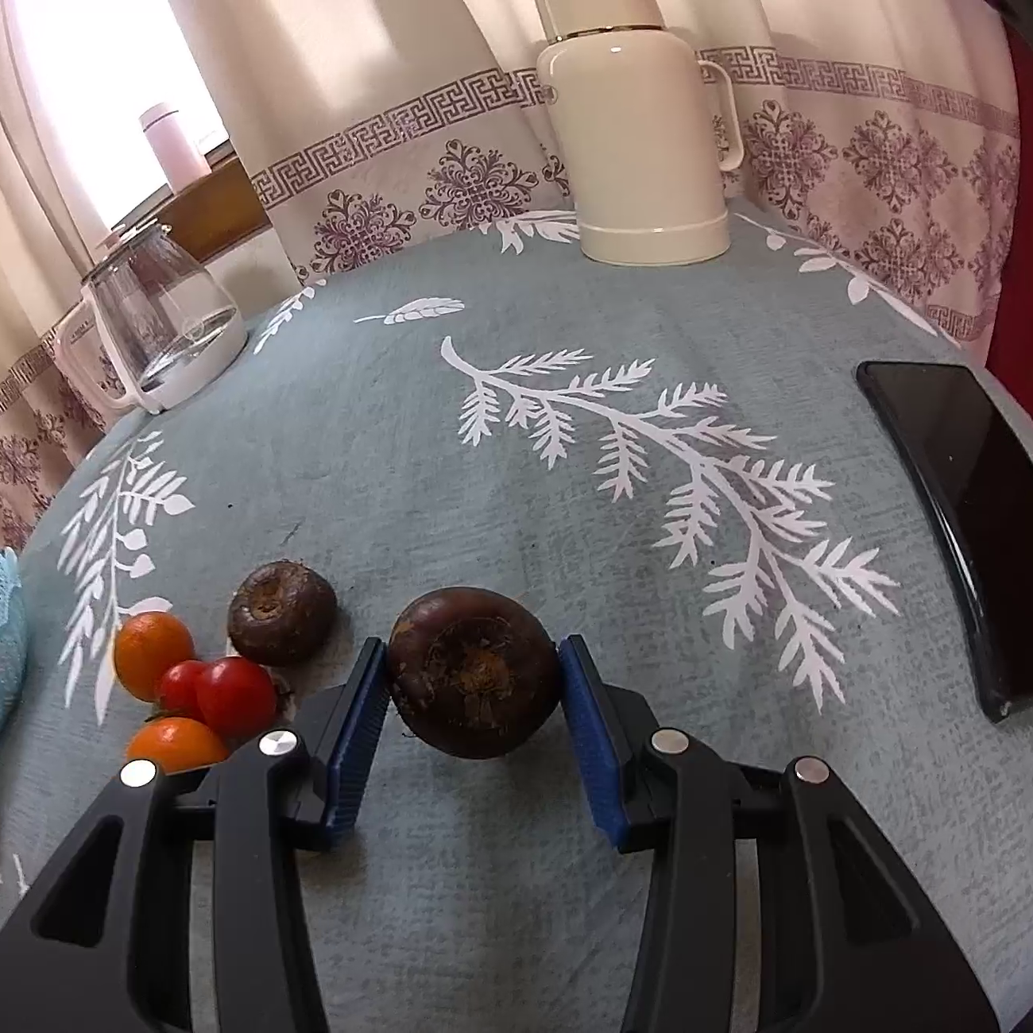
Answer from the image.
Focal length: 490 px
(1) Between the small orange at [149, 644] and the dark round fruit at [471, 661], which would min() with key set to pixel x return, the small orange at [149, 644] or the dark round fruit at [471, 661]?
Solution: The small orange.
(2) If a second camera were placed far out along the first camera's view direction, facing back at it, which object would it see as closer, the small orange at [149, 644] or the dark round fruit at [471, 661]?
Solution: The small orange.
(3) Spin the picture half a turn in its own plane. Which side of the small orange at [149, 644] is the dark round fruit at [471, 661] on then, right or left?
Solution: Left.
(4) With view-space z negative in front of the camera, would the small orange at [149, 644] or the dark round fruit at [471, 661] have a z of greater magnitude? Answer the dark round fruit at [471, 661] or the small orange at [149, 644].
Solution: The small orange.
